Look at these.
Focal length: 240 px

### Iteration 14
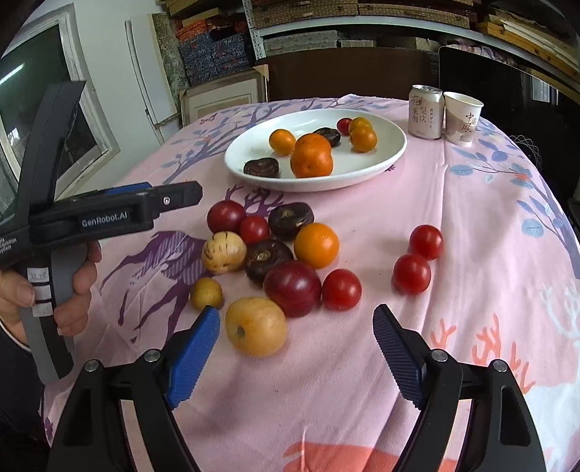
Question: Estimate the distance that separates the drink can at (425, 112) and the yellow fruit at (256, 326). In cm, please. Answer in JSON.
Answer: {"value_cm": 38.9}

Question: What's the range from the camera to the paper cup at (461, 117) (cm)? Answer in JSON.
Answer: {"value_cm": 26.6}

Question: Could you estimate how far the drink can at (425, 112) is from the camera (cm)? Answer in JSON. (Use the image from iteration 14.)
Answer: {"value_cm": 29.9}

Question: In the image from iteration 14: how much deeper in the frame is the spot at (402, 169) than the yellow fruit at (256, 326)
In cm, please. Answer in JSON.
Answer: {"value_cm": 14.3}


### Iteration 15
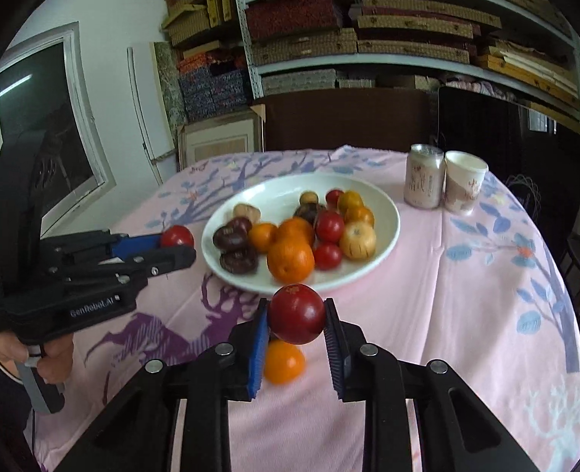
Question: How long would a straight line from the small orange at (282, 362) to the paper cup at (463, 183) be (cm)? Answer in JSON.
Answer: {"value_cm": 32.6}

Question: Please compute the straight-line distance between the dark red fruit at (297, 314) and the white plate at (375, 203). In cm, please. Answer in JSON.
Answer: {"value_cm": 25.2}

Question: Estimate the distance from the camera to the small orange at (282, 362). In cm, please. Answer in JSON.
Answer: {"value_cm": 15.5}


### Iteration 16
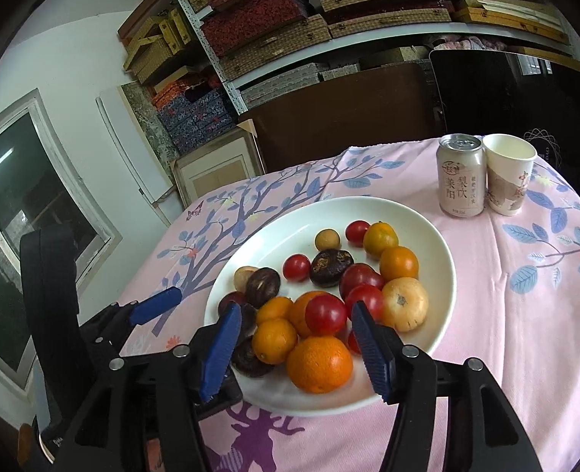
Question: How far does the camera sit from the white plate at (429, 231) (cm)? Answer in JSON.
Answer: {"value_cm": 20.2}

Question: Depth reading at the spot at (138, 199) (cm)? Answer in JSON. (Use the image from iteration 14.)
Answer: {"value_cm": 10.7}

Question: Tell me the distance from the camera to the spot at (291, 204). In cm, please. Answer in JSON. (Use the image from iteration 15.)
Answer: {"value_cm": 37.9}

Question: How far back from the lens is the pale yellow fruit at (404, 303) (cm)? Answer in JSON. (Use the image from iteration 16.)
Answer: {"value_cm": 15.5}

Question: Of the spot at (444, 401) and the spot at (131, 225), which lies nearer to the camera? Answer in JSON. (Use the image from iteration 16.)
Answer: {"value": "spot at (444, 401)"}

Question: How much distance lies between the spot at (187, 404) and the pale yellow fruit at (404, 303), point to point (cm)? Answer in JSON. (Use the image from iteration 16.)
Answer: {"value_cm": 15.6}

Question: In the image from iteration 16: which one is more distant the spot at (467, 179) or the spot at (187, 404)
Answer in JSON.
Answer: {"value": "spot at (467, 179)"}

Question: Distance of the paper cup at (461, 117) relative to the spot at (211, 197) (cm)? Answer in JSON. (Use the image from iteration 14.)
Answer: {"value_cm": 40.5}

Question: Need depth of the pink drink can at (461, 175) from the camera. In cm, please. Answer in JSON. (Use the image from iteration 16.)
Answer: {"value_cm": 19.9}

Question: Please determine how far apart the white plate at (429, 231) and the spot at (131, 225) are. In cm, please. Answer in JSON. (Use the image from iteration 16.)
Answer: {"value_cm": 143.7}

